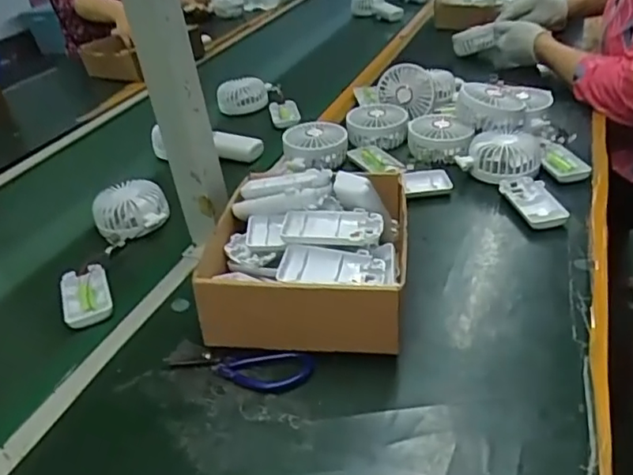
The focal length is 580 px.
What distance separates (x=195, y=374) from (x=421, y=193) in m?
0.35

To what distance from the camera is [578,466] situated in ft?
1.32

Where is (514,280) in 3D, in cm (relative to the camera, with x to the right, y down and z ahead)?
(19.3, 4.2, 56.6)

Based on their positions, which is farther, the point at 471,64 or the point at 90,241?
the point at 471,64

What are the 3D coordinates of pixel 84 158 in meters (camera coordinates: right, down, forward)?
(-0.320, -0.109, 0.810)

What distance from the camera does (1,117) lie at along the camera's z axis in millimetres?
1105

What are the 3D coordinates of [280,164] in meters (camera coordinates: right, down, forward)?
(-0.048, -0.098, 0.785)

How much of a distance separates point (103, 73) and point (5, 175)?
0.46m

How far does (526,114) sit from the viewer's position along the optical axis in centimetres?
79.4

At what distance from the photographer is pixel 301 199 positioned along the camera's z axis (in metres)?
0.56

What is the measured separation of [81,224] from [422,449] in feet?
1.69

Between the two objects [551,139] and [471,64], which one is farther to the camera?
[471,64]

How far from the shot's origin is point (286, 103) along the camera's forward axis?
0.97m

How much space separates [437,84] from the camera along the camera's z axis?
92.0 centimetres

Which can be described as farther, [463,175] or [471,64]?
[471,64]

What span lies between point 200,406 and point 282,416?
0.07 meters

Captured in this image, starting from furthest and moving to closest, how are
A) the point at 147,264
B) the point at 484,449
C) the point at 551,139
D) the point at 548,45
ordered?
the point at 548,45 > the point at 551,139 > the point at 147,264 > the point at 484,449

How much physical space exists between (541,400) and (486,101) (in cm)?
43.4

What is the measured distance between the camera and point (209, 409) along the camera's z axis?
0.46 meters

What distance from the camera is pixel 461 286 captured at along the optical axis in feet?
1.86

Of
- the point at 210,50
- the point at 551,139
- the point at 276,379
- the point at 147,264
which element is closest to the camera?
the point at 276,379

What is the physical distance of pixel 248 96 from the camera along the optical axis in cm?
98.1

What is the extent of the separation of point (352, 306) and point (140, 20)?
31.7 cm
